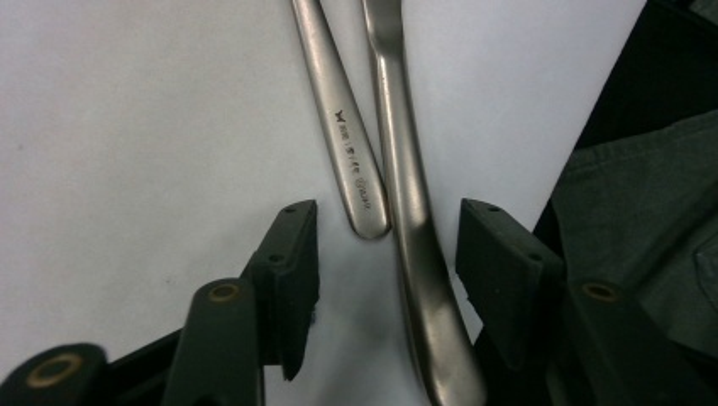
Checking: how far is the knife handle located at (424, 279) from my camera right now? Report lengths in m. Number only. 0.109
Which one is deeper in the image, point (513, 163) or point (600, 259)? point (600, 259)
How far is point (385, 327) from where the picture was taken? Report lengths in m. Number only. 0.112
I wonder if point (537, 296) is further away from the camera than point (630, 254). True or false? False
